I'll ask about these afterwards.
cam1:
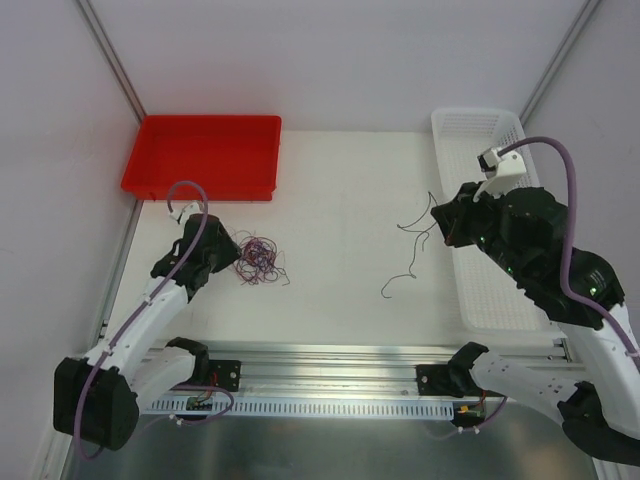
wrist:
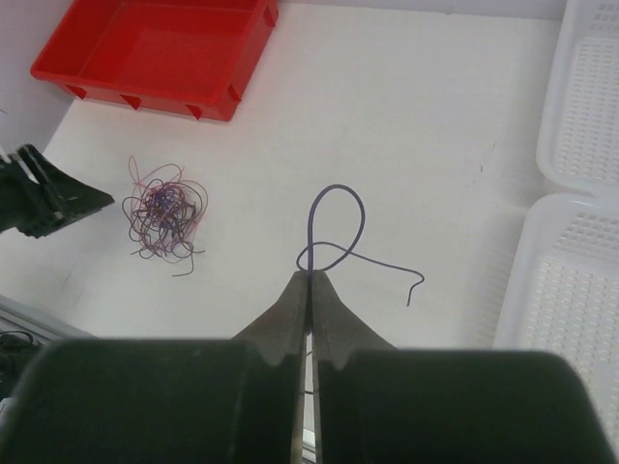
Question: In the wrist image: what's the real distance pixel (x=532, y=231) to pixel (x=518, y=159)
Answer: Approx. 0.191 m

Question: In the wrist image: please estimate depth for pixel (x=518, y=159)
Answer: Approx. 0.556 m

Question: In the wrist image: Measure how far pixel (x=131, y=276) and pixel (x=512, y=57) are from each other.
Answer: Approx. 0.717 m

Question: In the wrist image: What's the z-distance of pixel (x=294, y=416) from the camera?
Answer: Approx. 0.058 m

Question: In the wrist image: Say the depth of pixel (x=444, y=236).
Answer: Approx. 0.537 m

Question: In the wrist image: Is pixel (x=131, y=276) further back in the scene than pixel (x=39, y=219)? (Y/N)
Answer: Y

